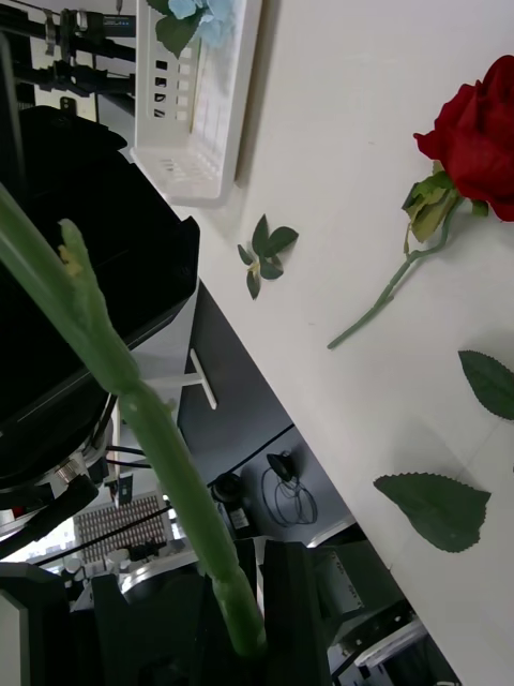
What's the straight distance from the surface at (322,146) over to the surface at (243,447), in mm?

about 2503 millimetres

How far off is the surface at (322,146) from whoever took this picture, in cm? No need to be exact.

about 47 centimetres

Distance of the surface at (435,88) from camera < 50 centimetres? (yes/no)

yes

